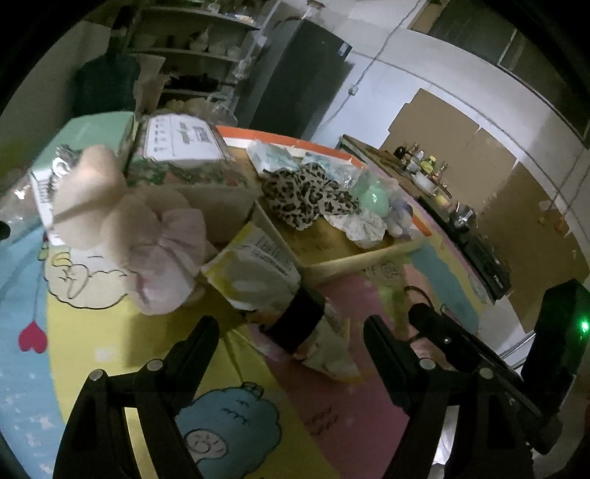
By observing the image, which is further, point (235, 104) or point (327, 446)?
point (235, 104)

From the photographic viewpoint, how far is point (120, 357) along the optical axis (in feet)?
0.28

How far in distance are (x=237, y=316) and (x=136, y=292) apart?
65 mm

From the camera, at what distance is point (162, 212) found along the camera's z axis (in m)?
0.09

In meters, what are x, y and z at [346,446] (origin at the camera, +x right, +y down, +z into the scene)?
(0.033, 0.118, 0.102)

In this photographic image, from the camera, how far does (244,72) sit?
1.32 meters

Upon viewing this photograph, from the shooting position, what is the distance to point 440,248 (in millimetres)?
395

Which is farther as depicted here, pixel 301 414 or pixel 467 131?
pixel 467 131

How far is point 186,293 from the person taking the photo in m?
0.10

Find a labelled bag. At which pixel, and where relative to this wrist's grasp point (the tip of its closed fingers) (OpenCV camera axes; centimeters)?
[181, 147], offset (-7.5, -10.9, -0.4)

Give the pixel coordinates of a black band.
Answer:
[296, 320]

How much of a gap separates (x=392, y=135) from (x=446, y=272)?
1.53 m

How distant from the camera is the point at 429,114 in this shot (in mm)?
1154

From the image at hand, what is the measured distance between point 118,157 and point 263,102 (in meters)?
1.88

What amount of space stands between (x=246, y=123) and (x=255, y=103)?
203 mm

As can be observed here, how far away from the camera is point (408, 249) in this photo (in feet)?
0.91

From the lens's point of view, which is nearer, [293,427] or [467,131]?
[293,427]

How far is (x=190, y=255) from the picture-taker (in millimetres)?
97

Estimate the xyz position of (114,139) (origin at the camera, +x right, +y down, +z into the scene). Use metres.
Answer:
(-0.111, -0.074, 0.093)

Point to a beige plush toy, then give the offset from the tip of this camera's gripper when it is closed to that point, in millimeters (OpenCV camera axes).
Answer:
(122, 221), offset (-72, -50, -55)
